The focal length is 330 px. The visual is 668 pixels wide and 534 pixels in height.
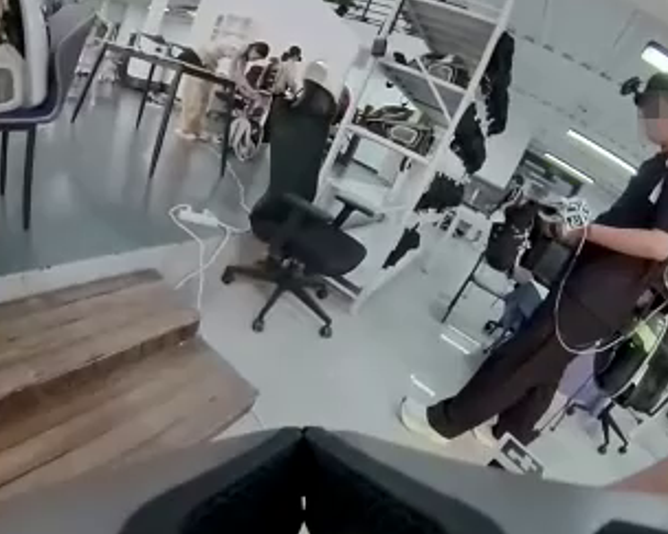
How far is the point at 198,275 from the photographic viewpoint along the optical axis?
147.9 cm

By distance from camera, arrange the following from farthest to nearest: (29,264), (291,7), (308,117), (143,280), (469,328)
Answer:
(291,7), (469,328), (308,117), (143,280), (29,264)

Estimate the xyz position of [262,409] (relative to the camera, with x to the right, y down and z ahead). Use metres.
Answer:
(-0.261, 0.540, 1.168)

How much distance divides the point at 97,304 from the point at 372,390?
1.241m

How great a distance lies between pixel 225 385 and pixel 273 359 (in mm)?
374

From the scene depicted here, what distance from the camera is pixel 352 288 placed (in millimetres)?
2059

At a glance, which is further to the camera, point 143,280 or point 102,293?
point 143,280

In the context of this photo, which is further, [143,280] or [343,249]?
[343,249]

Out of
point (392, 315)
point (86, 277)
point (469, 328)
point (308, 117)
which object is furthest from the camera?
point (469, 328)

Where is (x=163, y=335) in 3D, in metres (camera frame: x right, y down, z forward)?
(-0.568, 0.231, 1.011)

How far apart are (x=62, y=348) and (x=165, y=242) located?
2.069 ft

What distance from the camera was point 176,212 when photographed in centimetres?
152.3

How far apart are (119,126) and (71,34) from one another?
213.2cm

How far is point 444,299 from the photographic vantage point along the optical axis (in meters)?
3.033

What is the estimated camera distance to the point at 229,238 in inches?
63.00

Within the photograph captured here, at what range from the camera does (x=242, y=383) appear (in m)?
1.108

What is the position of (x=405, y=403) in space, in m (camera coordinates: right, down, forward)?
(0.346, 0.643, 1.505)

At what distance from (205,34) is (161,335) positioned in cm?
597.5

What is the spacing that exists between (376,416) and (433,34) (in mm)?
2282

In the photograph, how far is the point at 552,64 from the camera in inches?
126.27

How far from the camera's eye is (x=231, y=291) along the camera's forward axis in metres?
1.707

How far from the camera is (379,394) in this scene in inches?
60.59

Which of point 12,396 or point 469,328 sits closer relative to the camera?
point 12,396
